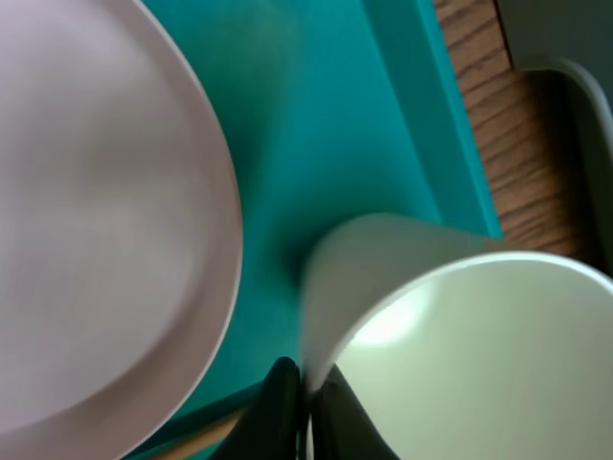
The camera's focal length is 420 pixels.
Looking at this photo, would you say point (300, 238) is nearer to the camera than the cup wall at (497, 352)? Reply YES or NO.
NO

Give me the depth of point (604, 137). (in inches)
That's 5.4 inches.

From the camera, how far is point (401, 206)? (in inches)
Around 6.4 inches.

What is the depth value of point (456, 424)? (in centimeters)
12.8 centimeters.

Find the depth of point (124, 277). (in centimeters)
Approximately 14.6 centimeters.

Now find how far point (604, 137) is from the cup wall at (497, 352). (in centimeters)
Somewhere around 8.1 centimeters.

